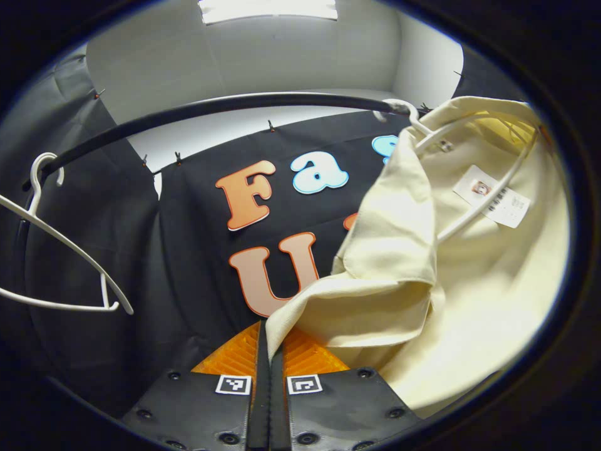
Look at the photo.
In this picture, how far from the camera is pixel x=134, y=218?
593 mm
i need the depth for pixel x=230, y=265
724 mm
At which pixel can you see the black rail, and how far away, in mm? If something is missing from the image, reply N/A.
x=208, y=108, 137 mm
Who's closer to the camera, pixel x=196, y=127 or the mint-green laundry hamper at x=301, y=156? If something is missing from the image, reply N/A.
N/A
